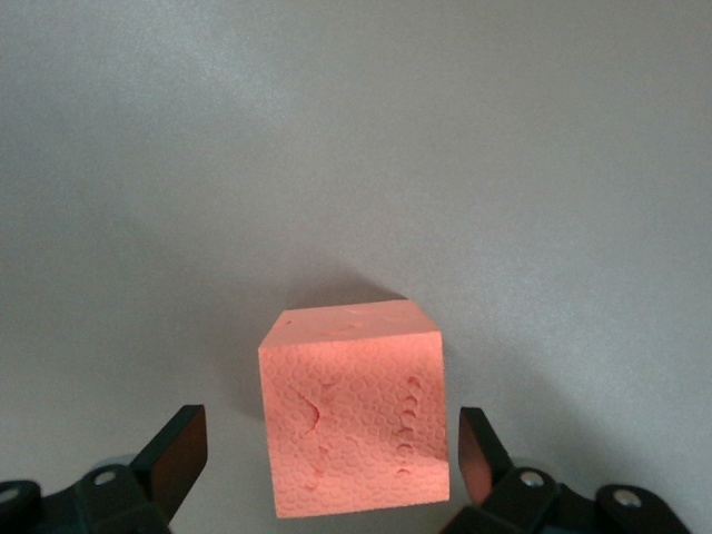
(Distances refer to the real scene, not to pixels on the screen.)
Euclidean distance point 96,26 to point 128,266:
4.0 in.
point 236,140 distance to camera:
7.3 in.
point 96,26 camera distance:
7.0 in.
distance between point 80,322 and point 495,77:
8.4 in.
